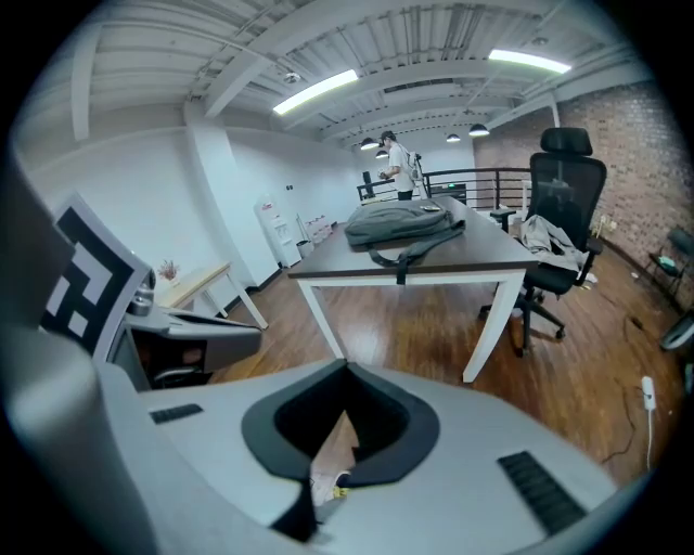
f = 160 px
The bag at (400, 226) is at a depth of 0.5 metres.
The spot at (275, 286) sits 2.1 metres from the camera.
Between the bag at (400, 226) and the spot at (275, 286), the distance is 2.0 metres.
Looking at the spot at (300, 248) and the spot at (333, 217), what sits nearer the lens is the spot at (300, 248).
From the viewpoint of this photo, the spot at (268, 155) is 2.5 metres away.
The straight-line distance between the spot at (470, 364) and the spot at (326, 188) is 4.8 metres.
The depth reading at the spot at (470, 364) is 0.6 metres.
